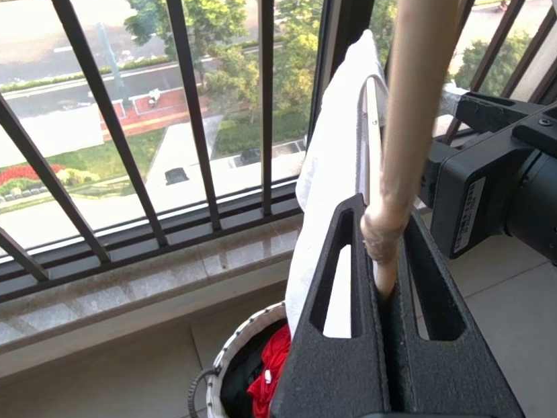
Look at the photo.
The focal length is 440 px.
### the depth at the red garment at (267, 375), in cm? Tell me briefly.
Its depth is about 90.5 cm.

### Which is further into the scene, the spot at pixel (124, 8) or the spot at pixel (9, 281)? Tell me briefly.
I think the spot at pixel (9, 281).

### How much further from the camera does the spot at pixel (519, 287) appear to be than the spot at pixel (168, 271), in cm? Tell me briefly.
31.1 cm behind.

